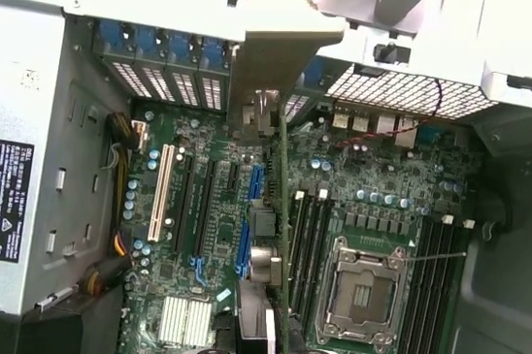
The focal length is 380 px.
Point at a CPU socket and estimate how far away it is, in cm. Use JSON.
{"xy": [363, 283], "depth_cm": 35.2}
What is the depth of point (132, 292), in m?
0.350
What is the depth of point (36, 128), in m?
0.203
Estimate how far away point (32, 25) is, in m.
0.201
